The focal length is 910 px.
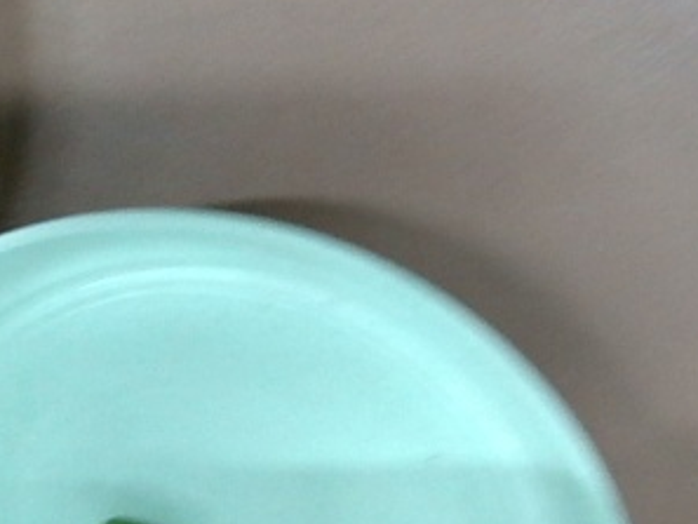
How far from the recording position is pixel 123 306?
0.207m

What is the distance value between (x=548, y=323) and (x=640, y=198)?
35 mm

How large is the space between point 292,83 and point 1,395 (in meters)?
0.099

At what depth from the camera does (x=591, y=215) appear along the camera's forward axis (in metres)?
0.198

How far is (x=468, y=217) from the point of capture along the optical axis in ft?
0.663

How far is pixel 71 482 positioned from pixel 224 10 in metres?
0.117

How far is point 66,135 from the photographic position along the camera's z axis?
21.1 cm

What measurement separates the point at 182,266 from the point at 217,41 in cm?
4.9

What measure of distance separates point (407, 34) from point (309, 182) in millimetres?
39

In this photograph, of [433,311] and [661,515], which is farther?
[661,515]

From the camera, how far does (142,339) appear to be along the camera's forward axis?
0.210 meters

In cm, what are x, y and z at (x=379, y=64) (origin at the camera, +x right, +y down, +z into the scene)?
(0.7, -4.2, 19.7)

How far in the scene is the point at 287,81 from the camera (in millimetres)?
201

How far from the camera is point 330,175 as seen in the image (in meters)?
0.204

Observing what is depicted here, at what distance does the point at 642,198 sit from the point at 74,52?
0.422ft

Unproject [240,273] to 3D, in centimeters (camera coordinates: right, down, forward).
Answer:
(-2.2, 0.3, 19.6)

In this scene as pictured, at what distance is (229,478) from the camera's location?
217 mm

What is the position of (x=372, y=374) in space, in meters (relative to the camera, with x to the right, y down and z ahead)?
(0.006, 0.025, 0.204)

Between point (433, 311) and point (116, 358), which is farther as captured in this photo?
point (116, 358)

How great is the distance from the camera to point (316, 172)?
0.205 metres

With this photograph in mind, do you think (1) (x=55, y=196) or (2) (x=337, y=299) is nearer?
(2) (x=337, y=299)
